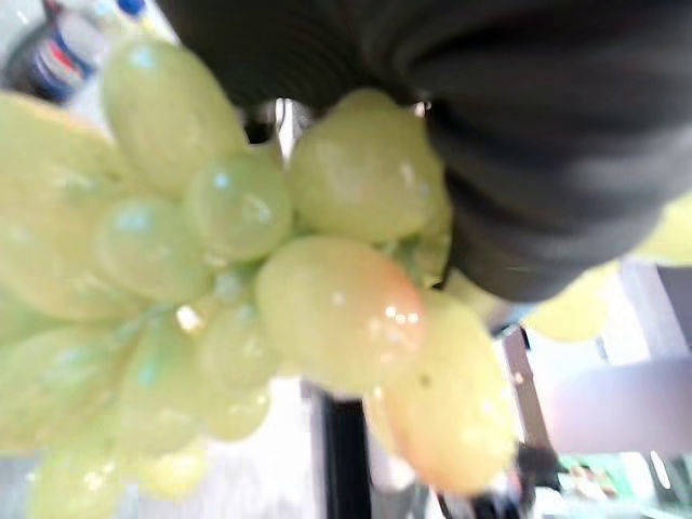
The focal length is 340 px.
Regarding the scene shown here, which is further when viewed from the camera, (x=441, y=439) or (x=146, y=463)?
(x=146, y=463)

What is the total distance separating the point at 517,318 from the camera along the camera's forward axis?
85mm

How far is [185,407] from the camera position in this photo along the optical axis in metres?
0.09

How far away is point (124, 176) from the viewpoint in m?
0.08

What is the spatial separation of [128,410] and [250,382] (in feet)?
0.13

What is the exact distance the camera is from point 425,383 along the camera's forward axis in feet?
0.25

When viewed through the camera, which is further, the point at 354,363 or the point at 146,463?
the point at 146,463

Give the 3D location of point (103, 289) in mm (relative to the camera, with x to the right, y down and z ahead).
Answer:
(-57, 2, 78)

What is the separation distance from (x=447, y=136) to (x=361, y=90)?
0.02 m

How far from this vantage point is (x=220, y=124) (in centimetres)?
7.3

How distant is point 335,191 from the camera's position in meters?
0.07

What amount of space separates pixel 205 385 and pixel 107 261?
36 mm

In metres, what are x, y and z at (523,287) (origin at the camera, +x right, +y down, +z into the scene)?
(0.037, 0.001, 0.074)

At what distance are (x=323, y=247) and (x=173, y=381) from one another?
2.07 inches

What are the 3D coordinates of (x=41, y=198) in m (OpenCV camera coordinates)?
(-0.067, -0.018, 0.073)

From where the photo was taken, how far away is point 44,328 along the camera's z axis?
0.08 meters

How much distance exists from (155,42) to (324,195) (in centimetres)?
4.6

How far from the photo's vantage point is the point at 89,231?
76 mm

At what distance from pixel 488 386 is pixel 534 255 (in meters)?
0.03

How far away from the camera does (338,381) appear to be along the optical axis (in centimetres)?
6.6
